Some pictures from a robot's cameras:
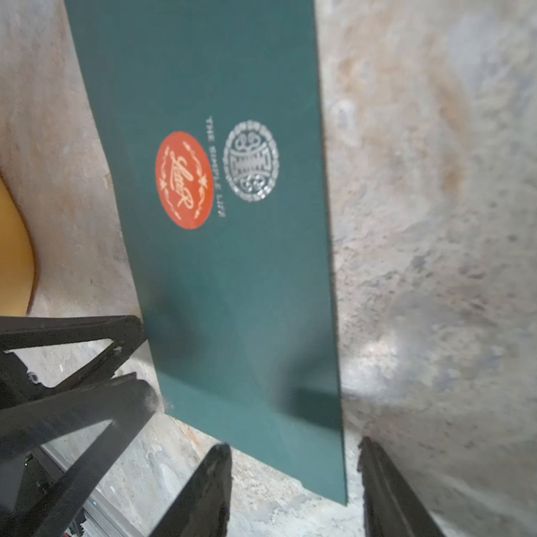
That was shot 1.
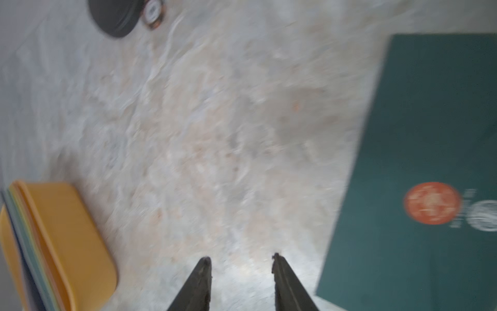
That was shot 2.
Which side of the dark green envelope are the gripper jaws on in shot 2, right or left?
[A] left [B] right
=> [A]
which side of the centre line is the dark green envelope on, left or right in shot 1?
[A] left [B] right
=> [A]
